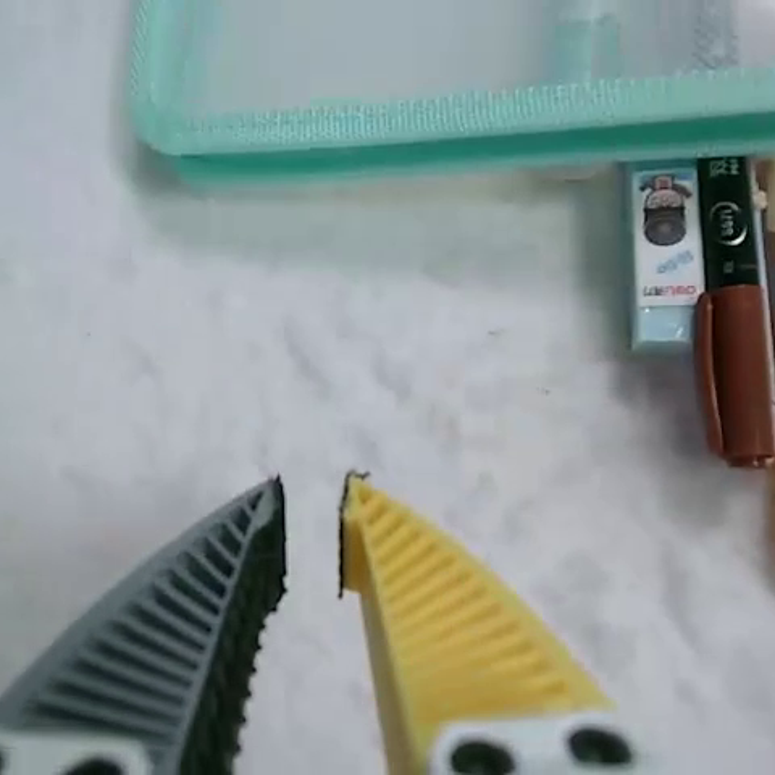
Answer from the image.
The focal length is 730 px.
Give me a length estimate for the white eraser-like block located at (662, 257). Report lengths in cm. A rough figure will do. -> 5 cm
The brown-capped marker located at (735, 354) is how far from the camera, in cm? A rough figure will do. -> 16 cm
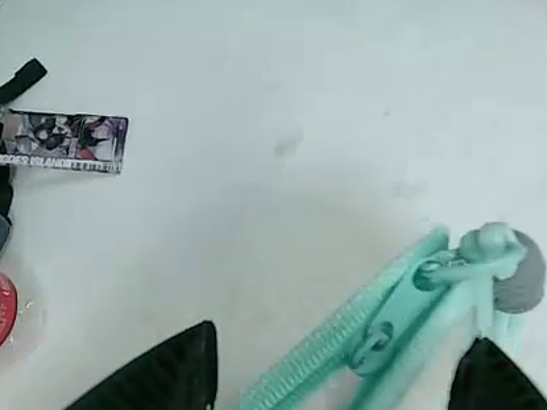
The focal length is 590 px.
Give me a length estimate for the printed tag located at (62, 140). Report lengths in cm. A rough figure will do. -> 10 cm
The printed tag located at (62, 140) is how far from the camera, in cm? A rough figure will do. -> 49 cm
